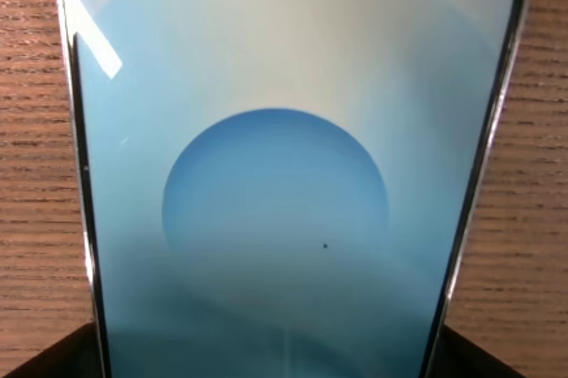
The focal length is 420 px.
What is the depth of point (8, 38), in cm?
7.5
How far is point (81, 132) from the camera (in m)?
0.078
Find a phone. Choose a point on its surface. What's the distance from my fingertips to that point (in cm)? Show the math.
Where the fingertips would meet: at (262, 345), depth ~ 9.5 cm
Phone: at (287, 82), depth ~ 7.4 cm
Ahead = object depth - fingertip depth = 7.4 - 9.5 = -2.1 cm
Right of the fingertips ~ 0.5 cm
Down from the fingertips ~ -5.3 cm
Total distance = sqrt(ahead**2 + right**2 + down**2) = sqrt((-2.1)**2 + 0.5**2 + (-5.3)**2) = 5.7 cm
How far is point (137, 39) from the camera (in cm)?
7.2
